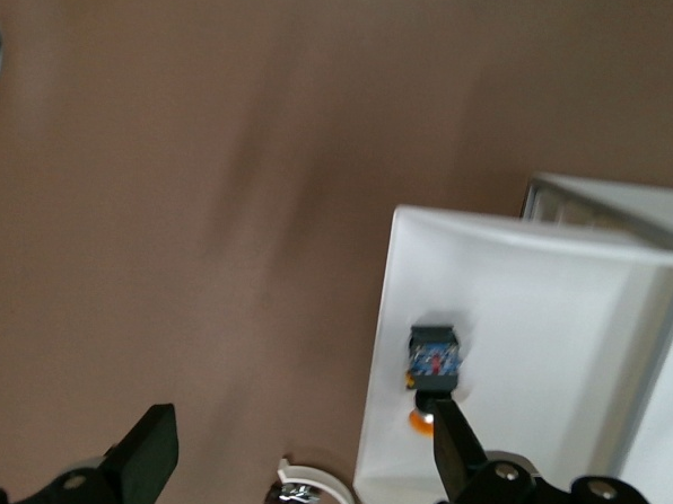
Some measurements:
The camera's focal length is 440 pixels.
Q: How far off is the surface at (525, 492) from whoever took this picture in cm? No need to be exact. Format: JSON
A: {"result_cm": 10}
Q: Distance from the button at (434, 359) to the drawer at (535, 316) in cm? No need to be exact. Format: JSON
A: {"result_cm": 8}
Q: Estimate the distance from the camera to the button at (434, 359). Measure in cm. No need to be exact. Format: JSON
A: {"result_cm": 32}
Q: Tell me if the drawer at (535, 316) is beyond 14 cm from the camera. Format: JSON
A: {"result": true}
